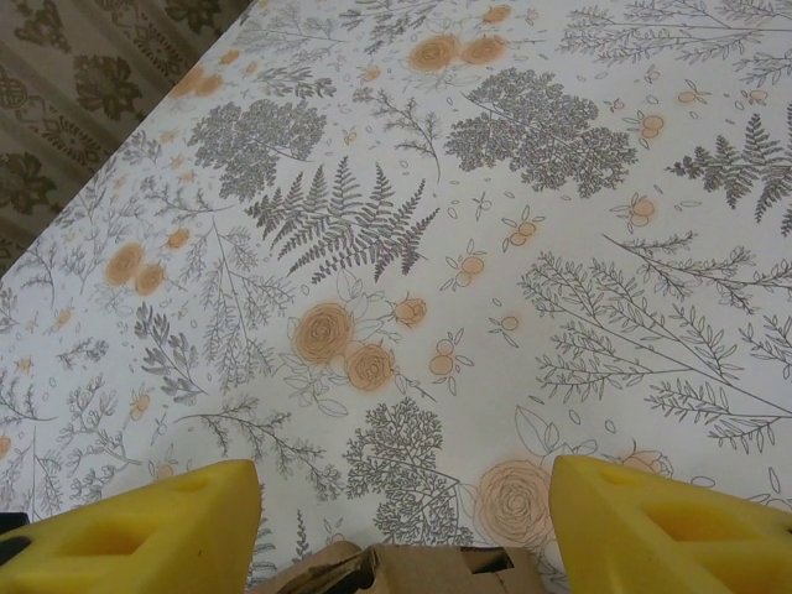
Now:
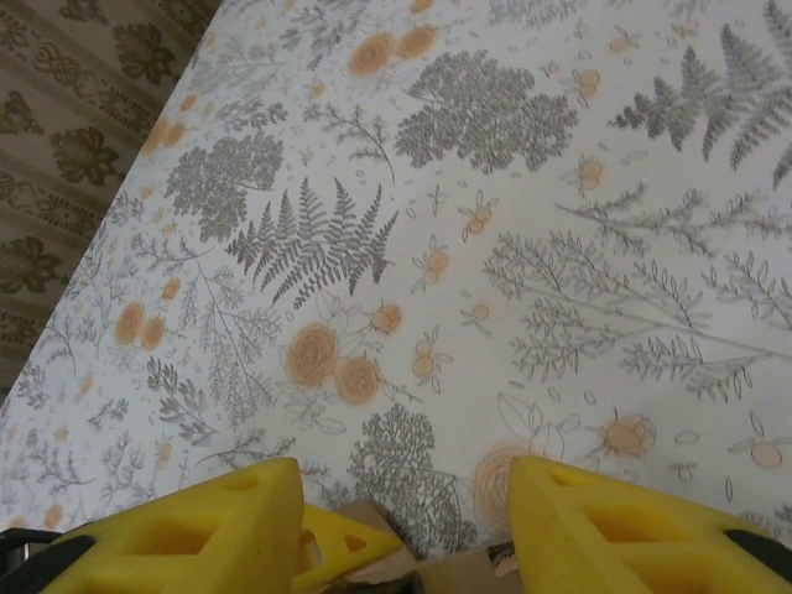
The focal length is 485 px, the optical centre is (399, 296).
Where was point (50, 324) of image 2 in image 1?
[32, 249]
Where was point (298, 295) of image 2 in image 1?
[318, 270]
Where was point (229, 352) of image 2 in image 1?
[232, 313]
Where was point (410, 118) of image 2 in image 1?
[465, 121]
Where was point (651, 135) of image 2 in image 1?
[707, 188]
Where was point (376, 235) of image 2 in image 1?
[412, 228]
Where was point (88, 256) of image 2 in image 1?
[89, 188]
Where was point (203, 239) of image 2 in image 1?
[223, 195]
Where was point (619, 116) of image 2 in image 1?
[678, 164]
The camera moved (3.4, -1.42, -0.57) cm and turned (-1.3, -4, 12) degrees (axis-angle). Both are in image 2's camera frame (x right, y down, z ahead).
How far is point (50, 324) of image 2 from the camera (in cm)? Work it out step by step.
Match in image 1: (32, 249)
Lens distortion: small
Corrected for the turn = (32, 249) rotated by (1.3, 4, -12) degrees = (80, 311)
Parallax in x = 80 - 50 = 30 px
Pixels from centre = 80 - 399 = -319 px
Depth = (focal length * move right - pixels from centre * move ahead) / parallax = (485 * 3.4 - (-319) * (-0.57)) / 30 = (1649 - 181.83) / 30 = 1467.17 / 30 = 48.9 cm
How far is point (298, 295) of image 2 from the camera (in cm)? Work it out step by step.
Match in image 1: (318, 270)
Lens distortion: small
Corrected for the turn = (318, 270) rotated by (1.3, 4, -12) degrees = (347, 273)
Parallax in x = 347 - 298 = 49 px
Pixels from centre = 347 - 399 = -52 px
Depth = (focal length * move right - pixels from centre * move ahead) / parallax = (485 * 3.4 - (-52) * (-0.57)) / 49 = (1649 - 29.64) / 49 = 1619.36 / 49 = 33.0 cm
